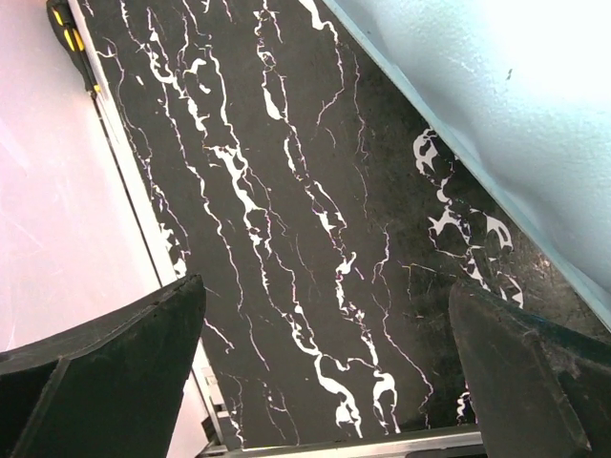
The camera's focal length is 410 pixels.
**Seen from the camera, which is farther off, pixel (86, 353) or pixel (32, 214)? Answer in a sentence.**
It's pixel (32, 214).

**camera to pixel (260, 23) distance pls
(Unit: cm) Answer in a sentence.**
The depth is 32.3cm.

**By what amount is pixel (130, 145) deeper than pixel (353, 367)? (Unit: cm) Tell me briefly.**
Roughly 5.6cm.

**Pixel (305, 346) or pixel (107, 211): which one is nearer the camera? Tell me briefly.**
Pixel (305, 346), I think.

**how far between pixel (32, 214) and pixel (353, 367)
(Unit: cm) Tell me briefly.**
approx 30.2cm

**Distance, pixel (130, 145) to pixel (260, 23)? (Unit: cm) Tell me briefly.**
Roughly 16.5cm.

